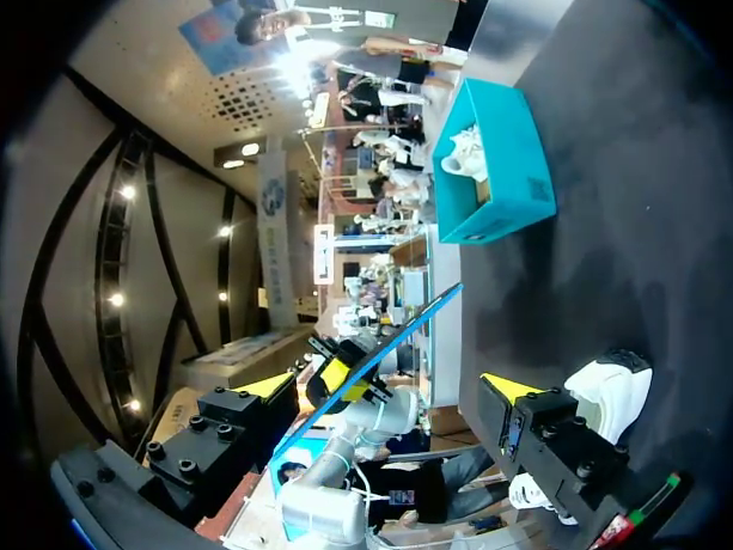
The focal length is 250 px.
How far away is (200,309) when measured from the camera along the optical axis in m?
5.07

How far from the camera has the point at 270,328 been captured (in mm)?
7001

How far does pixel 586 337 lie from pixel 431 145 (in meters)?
4.34

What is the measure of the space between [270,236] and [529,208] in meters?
6.81

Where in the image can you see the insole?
(401, 340)

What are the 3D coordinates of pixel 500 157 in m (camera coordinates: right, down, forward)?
(0.222, -0.205, 0.350)

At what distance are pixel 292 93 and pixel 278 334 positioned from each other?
6255mm

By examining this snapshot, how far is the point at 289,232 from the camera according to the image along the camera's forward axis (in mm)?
6634

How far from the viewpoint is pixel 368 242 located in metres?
2.92

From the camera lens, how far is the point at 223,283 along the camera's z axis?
593.0 cm

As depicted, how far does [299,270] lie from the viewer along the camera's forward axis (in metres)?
6.87

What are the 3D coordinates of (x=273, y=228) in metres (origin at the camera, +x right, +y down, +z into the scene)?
(-2.530, -1.252, 6.413)

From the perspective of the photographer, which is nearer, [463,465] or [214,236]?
[463,465]

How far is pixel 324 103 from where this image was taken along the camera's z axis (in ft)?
16.69

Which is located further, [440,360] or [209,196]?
[209,196]

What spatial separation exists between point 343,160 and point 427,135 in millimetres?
2826

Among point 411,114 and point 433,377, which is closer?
point 433,377

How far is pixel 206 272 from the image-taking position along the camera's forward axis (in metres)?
5.35
